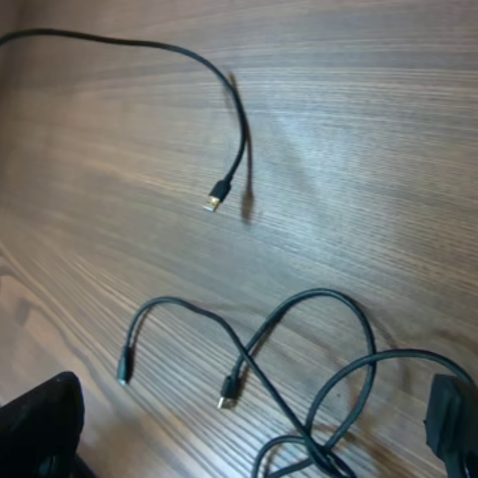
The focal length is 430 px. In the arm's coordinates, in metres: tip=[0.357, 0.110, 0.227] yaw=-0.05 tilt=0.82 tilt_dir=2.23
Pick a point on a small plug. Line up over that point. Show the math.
Small plug: pixel (219, 191)
Where the gripper would land: (467, 337)
Gap right in the image: about -0.219 m
Gap up in the image: about 0.133 m
Image right, in the arm's axes = (cos(yaw), sin(yaw)) = (cos(-0.05), sin(-0.05)) = (0.999, -0.050)
Image up, in the arm's axes = (-sin(yaw), cos(yaw)) = (0.050, 0.999)
Move = gap right * image right + gap up * image up = -0.219 * (0.999, -0.050) + 0.133 * (0.050, 0.999) = (-0.212, 0.144) m
Goal = tip + move = (0.357, 0.110) + (-0.212, 0.144) = (0.145, 0.254) m
Length of the move = sqrt((-0.212)^2 + 0.144^2) = 0.256 m
Lined up before moving (within 0.02 m)? 0.256 >= 0.02, so no
